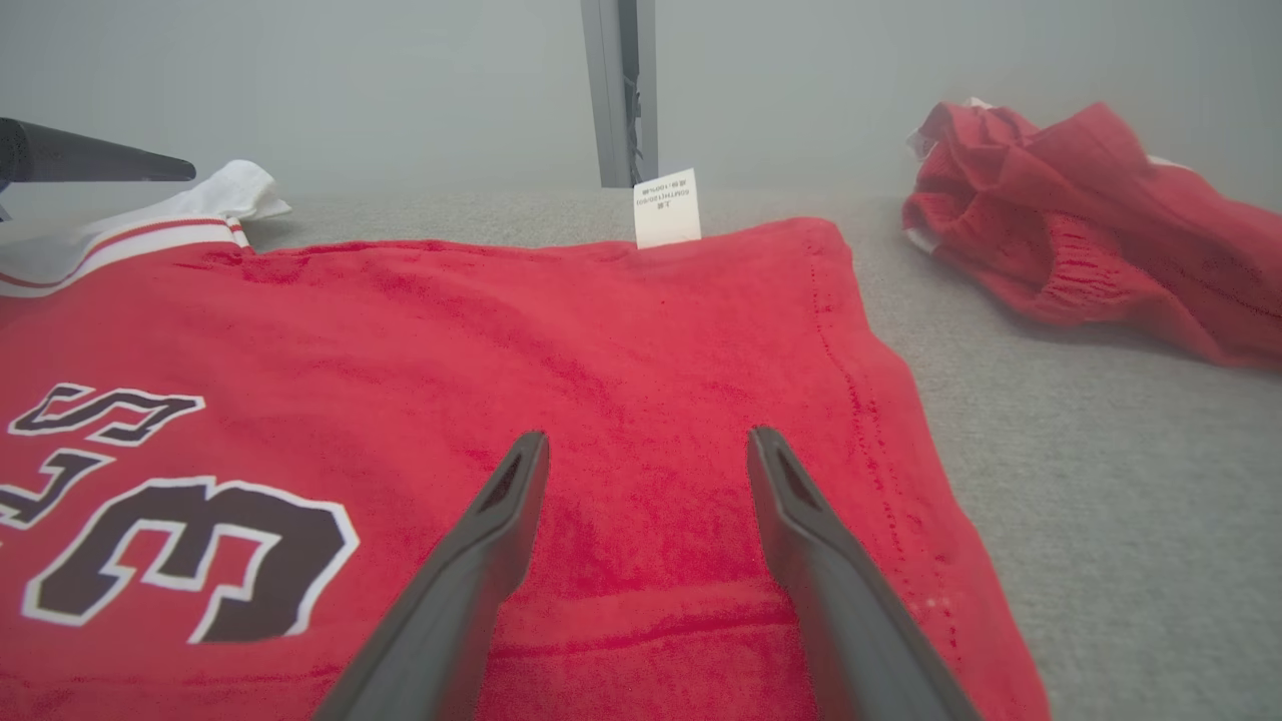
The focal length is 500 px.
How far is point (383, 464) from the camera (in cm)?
13.0
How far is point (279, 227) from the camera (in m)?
0.268
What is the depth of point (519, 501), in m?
0.089
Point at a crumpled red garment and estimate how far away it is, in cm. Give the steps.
Pixel: (1091, 220)
Edge pixels: (1082, 323), (1129, 129)
Span in pixels = sqrt((1129 - 1082)**2 + (323 - 129)**2) = 200 px
Real span ~ 5.9 cm
Depth = focal length * real span / span in pixels = 500 * 5.9 / 200 = 14.8 cm
